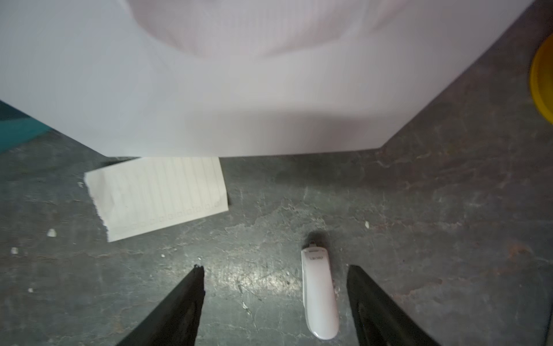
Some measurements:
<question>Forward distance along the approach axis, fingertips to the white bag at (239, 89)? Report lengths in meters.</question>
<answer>0.043</answer>
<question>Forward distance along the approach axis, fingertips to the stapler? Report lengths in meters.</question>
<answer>0.036</answer>
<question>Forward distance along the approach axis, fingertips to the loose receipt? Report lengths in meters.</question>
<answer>0.102</answer>
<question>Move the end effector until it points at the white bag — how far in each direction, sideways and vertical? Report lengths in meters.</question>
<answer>0.018 left, then 0.077 up</answer>
